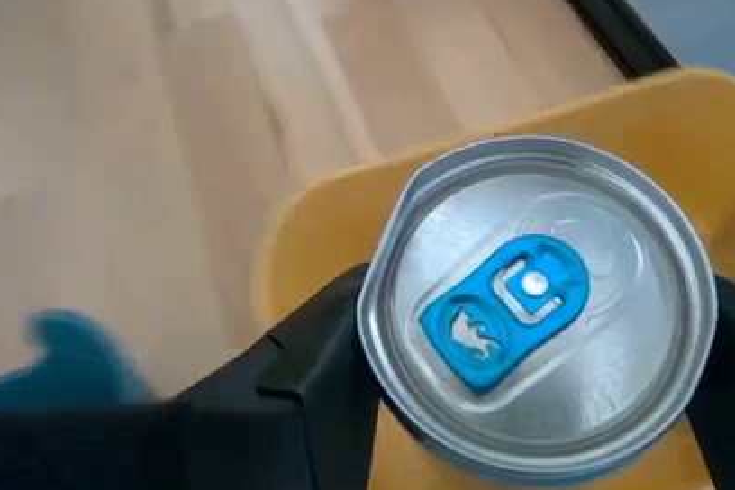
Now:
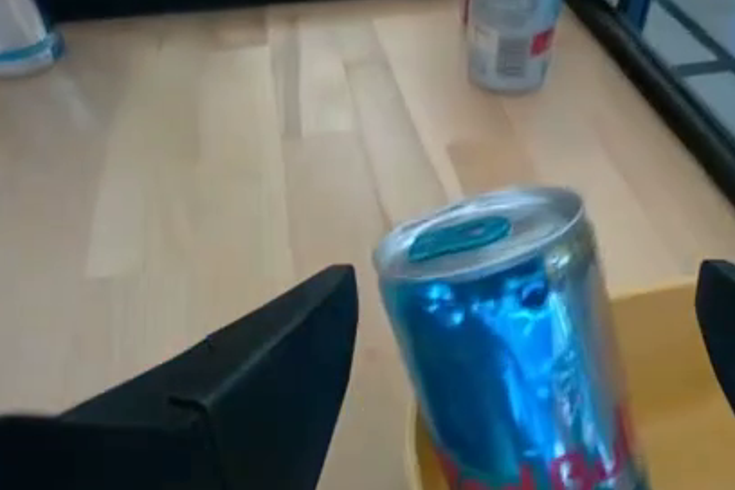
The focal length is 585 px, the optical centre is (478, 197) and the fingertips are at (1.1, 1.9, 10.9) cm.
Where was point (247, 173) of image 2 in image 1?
[127, 75]
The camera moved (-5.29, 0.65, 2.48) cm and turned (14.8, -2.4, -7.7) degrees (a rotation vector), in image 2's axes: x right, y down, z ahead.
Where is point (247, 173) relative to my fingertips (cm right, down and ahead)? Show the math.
Match in image 1: (127, 75)
Lens distortion: small
Without the rotation = (127, 75) rotated by (-14.8, 2.4, 7.7) degrees = (177, 187)
Shift in x = 177 - 247 = -70 px
Pixels from centre = 177 - 478 = -301 px
Depth = (focal length × move right - pixels from centre × move ahead) / shift = (585 × (-5.29) - (-301) × 2.48) / (-70) = (-3094.65 - (-746.48)) / (-70) = -2348.17 / (-70) = 33.5 cm
Right of the camera = (x - centre x) × depth / focal length = (247 - 478) × 33.5 / 585 = -13.2 cm
Down from the camera = (y - centre y) × depth / focal length = (173 - 197) × 33.5 / 585 = -1.4 cm
From the fingertips = (right, down, depth) - fingertips = (-13.2, -1.4, 33.5) - (1.1, 1.9, 10.9) = (-14.3, -3.3, 22.6) cm
If I closed now, would that point be between the fingertips? no
